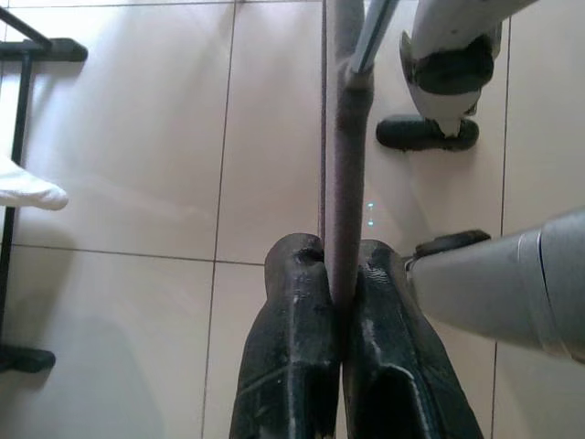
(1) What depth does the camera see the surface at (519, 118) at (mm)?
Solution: 652 mm
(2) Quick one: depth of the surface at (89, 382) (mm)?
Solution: 806 mm
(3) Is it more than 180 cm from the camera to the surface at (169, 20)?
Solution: no
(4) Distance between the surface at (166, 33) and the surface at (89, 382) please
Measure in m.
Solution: 0.776 m
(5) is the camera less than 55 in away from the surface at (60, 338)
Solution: yes
